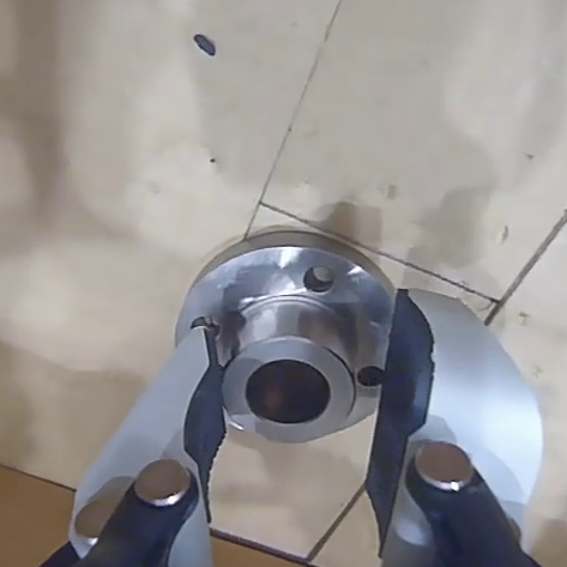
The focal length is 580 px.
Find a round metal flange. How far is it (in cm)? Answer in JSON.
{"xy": [297, 309], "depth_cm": 12.4}
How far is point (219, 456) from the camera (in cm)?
16.6
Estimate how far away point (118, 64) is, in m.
0.11
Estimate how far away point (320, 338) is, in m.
0.12
